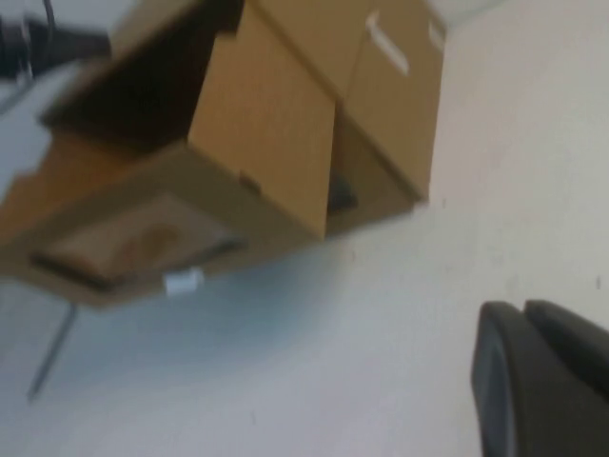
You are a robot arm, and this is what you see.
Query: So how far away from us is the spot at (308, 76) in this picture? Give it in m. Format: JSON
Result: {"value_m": 0.448}
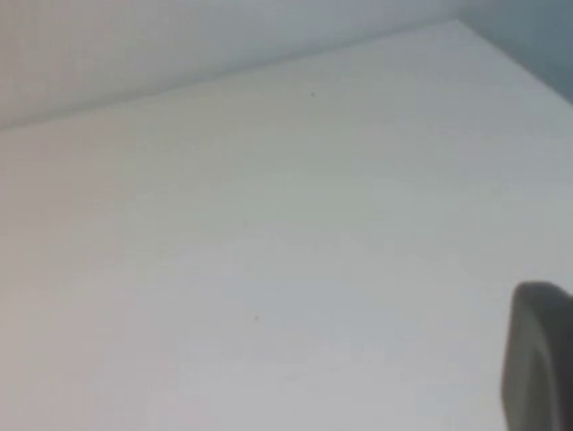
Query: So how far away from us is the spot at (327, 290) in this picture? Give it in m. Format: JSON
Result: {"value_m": 0.475}
